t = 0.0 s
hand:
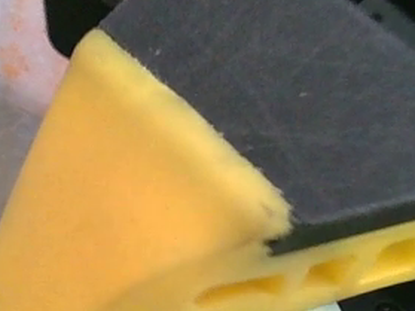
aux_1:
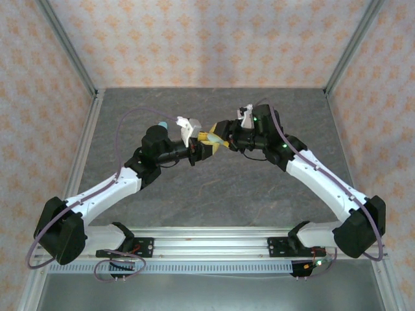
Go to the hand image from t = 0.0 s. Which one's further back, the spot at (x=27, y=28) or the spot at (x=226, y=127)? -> the spot at (x=27, y=28)
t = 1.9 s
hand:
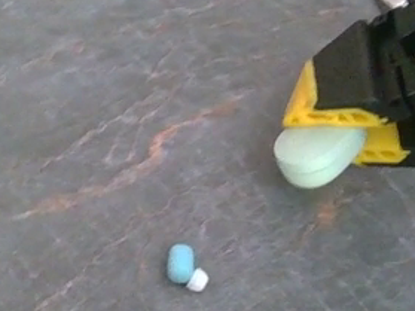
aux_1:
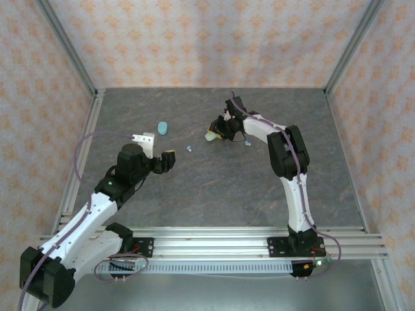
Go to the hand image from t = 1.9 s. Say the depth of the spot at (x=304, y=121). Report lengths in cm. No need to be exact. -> 35 centimetres
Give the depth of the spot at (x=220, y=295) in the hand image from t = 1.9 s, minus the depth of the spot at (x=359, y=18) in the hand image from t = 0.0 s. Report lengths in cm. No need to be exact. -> 24 centimetres
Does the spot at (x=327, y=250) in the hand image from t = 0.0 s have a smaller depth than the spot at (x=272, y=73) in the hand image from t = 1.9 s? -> yes
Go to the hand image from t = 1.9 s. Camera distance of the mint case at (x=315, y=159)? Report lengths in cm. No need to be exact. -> 35 centimetres
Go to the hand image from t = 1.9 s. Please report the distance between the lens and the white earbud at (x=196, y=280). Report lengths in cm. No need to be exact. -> 30 centimetres
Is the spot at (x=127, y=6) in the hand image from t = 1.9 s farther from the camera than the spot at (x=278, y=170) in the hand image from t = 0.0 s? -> yes
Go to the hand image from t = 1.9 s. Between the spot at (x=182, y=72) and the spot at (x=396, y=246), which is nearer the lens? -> the spot at (x=396, y=246)
